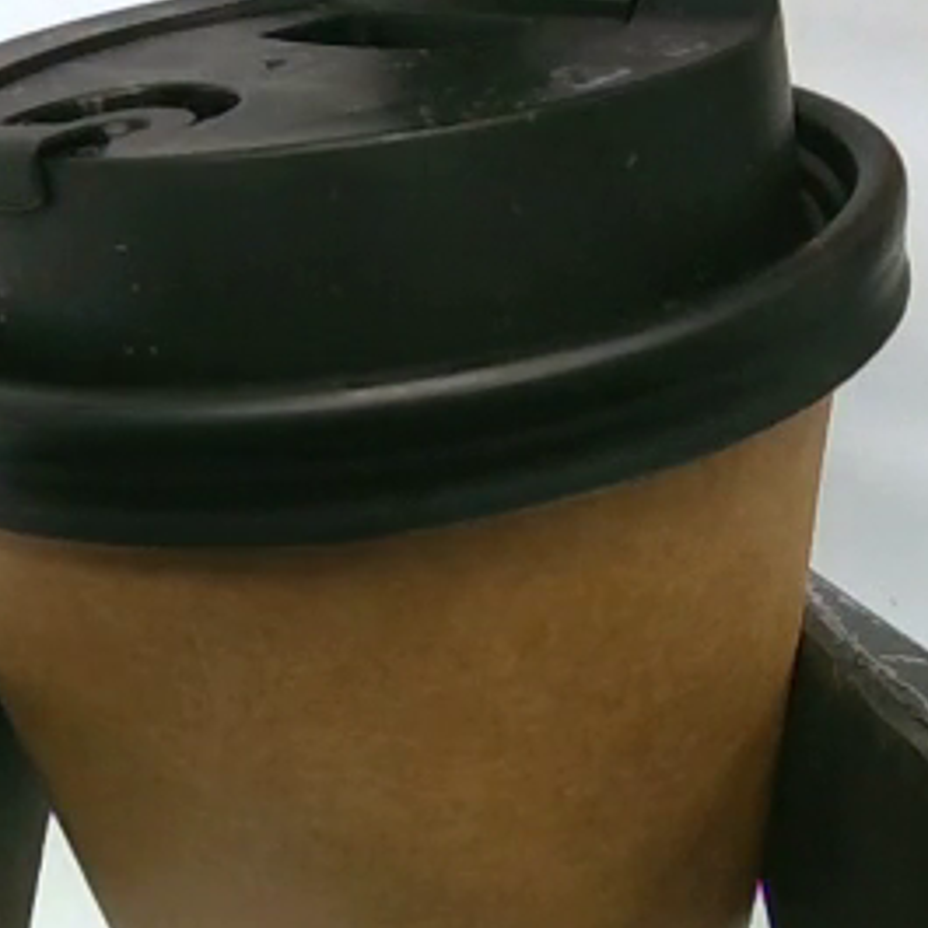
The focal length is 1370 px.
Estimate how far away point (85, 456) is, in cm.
8.3
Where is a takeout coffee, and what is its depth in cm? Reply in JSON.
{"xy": [341, 337], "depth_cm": 8.2}
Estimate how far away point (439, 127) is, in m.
0.080
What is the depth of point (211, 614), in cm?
8.9
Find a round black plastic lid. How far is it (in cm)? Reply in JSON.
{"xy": [425, 225], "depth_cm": 8.1}
